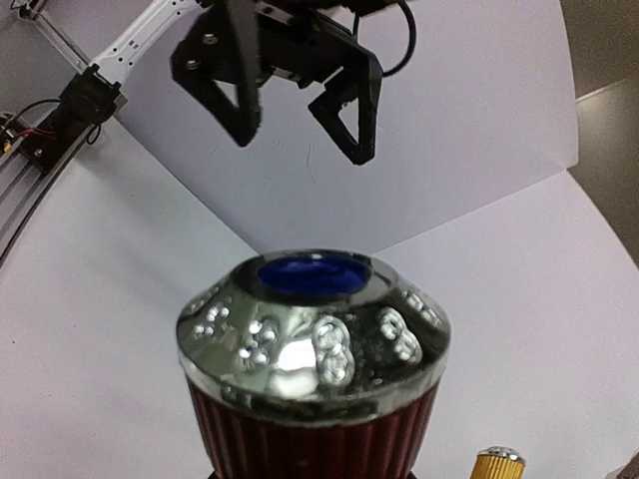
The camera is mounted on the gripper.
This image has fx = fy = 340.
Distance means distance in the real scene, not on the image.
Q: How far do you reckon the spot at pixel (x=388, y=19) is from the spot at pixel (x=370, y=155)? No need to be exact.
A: ~49 cm
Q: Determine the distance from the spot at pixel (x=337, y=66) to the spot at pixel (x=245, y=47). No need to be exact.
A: ~10 cm
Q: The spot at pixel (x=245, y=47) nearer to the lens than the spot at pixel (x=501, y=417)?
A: yes
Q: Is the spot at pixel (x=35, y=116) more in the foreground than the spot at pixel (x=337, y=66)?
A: no
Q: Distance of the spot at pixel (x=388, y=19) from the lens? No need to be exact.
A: ~55 cm
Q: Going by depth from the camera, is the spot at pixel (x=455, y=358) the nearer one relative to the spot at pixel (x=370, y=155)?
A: no
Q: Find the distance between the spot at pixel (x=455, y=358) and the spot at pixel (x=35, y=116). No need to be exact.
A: ~98 cm
